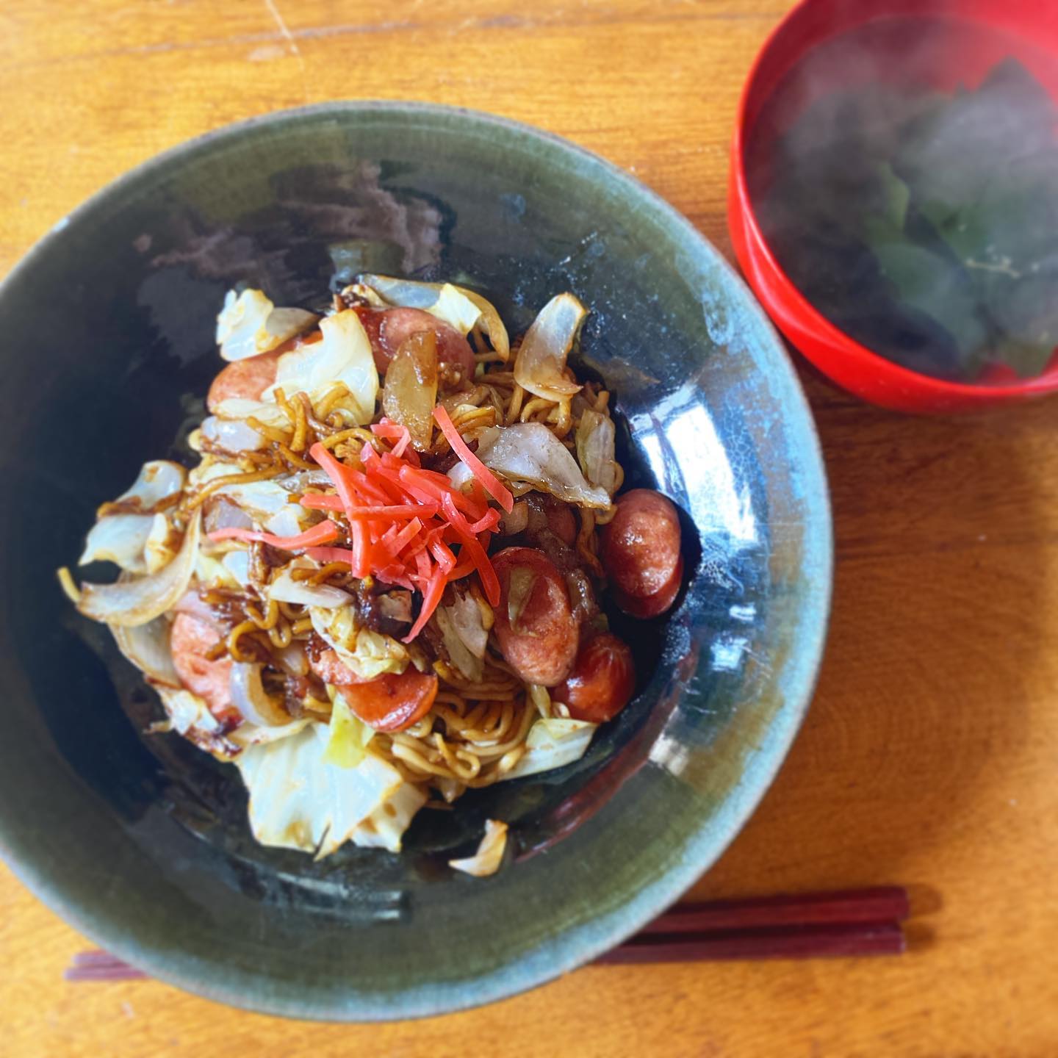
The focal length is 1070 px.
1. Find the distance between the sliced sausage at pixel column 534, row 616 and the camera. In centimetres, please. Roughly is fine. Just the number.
25
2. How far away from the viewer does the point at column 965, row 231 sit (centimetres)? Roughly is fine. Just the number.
29
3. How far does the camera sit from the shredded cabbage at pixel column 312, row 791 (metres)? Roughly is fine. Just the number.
0.26
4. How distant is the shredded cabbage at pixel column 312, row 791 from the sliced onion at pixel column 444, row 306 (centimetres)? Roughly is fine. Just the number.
13
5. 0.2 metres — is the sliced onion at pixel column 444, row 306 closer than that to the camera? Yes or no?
No.
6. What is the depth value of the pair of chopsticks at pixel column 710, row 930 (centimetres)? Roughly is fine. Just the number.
28
